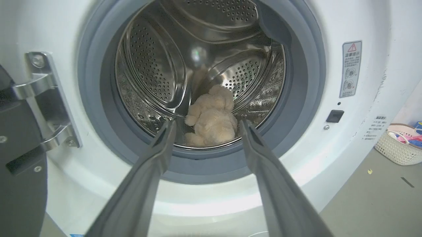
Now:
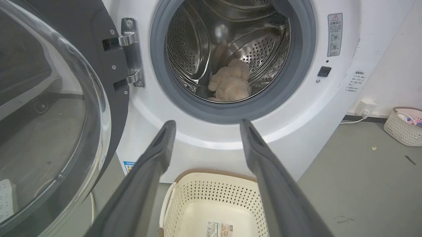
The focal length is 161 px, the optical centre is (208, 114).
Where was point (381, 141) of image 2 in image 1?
[375, 161]
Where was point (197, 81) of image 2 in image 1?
[173, 110]
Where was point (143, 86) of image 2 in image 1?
[77, 145]
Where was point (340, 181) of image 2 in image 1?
[343, 219]
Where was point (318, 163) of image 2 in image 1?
hidden
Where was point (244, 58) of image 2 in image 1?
[227, 83]
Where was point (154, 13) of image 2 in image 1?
[77, 42]
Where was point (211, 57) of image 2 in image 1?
[188, 83]
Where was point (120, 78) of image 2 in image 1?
[19, 153]
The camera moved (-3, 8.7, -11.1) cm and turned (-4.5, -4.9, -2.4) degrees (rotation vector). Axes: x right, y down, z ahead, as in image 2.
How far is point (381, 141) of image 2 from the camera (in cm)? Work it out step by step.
In image 1: (375, 161)
Lens distortion: too large to triangulate
Depth ≈ 91.1 cm
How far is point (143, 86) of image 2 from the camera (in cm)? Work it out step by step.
In image 1: (77, 145)
Lens distortion: small
Without the rotation = (77, 145) rotated by (4.5, 4.9, 2.4) degrees = (99, 126)
Shift in x = 99 - 143 = -44 px
Pixels from centre = 99 - 208 = -109 px
Depth = (focal length · move right - pixels from centre · move ahead) / shift = (161 · (-3) - (-109) · (-11.1)) / (-44) = (-483 - 1209.9) / (-44) = -1692.9 / (-44) = 38.5 cm
